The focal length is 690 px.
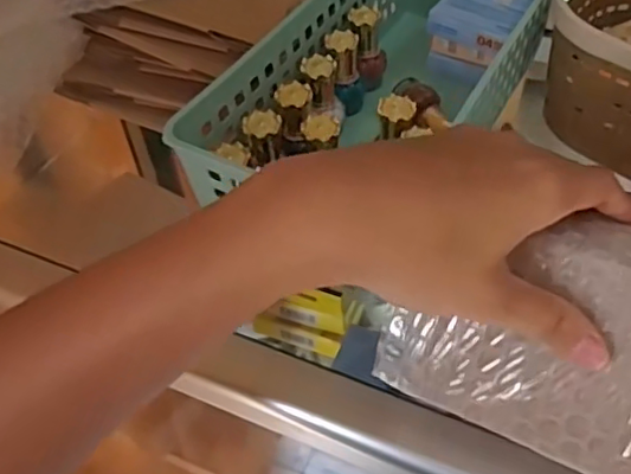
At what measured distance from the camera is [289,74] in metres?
0.436

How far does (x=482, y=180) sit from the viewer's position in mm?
229

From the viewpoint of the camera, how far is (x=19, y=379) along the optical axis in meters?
0.244

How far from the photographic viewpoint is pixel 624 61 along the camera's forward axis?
14.58 inches

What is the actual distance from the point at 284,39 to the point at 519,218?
0.236 meters

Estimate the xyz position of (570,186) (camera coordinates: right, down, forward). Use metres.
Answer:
(0.092, -0.019, 0.241)

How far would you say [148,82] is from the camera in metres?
0.496

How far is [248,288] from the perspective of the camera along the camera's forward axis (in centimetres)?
22.6

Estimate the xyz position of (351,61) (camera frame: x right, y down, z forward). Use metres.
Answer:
(0.025, -0.119, 0.453)

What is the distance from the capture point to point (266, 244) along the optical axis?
0.223 meters

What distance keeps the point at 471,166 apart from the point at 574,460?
126mm

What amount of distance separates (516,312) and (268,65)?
0.782ft

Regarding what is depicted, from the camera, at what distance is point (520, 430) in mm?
280

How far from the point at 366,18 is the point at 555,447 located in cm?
30.1

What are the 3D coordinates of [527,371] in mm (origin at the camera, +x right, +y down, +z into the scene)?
(85, 52, 275)

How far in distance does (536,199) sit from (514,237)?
0.015 m

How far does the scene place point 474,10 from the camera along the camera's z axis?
459 mm
